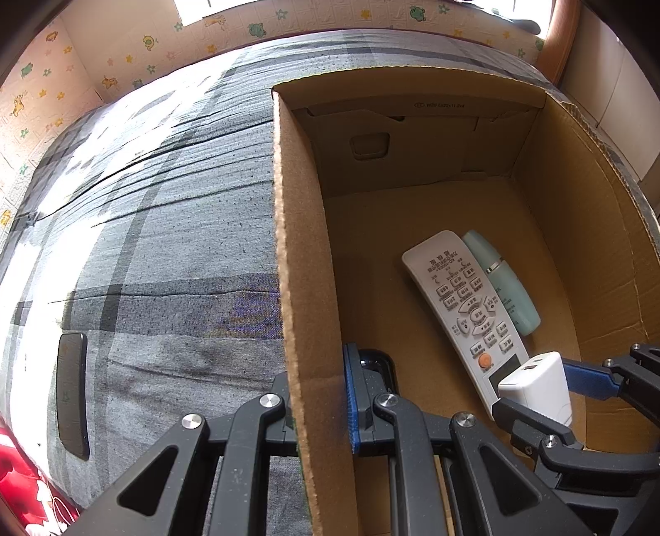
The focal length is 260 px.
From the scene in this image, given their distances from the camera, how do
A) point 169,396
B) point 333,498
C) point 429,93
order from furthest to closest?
1. point 169,396
2. point 429,93
3. point 333,498

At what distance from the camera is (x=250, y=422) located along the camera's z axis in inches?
2.53

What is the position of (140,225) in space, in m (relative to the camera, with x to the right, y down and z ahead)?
(-0.230, -0.056, 0.247)

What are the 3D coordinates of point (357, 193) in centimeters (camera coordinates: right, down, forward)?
(2.4, -6.5, 21.6)

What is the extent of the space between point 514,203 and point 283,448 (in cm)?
26.1

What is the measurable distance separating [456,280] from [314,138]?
0.436ft

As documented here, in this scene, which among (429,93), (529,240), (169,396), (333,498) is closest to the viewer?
(333,498)

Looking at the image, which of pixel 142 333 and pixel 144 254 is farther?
pixel 144 254

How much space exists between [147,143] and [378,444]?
0.55 meters

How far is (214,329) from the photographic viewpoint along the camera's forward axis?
0.18m

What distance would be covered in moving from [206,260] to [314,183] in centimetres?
13.6

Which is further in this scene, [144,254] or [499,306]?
[144,254]

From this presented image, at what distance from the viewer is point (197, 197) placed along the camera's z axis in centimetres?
25.4

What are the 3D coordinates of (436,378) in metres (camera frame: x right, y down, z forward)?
(0.071, 0.072, 0.148)

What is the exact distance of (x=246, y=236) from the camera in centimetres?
21.8

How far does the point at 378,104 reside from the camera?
14.1cm

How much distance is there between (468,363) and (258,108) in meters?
0.43

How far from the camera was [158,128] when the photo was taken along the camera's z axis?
377 millimetres

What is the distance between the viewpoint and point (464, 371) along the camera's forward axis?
0.483 feet

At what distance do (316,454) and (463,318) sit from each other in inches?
4.84

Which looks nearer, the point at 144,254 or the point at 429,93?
the point at 429,93

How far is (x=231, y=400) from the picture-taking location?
152 mm

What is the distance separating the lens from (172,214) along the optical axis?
248 mm
